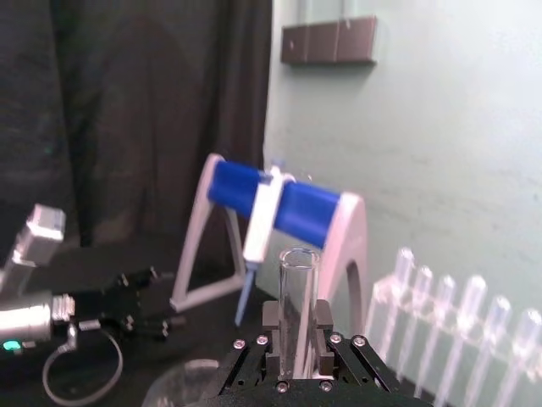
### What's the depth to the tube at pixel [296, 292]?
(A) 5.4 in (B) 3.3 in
A

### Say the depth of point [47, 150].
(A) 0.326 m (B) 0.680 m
B

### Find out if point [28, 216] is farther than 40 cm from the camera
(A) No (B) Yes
B

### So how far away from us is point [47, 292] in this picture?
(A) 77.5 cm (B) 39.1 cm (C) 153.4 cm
B

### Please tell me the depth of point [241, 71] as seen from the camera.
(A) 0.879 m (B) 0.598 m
A

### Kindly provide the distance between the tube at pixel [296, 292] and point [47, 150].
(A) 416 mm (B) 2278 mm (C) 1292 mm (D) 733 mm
D

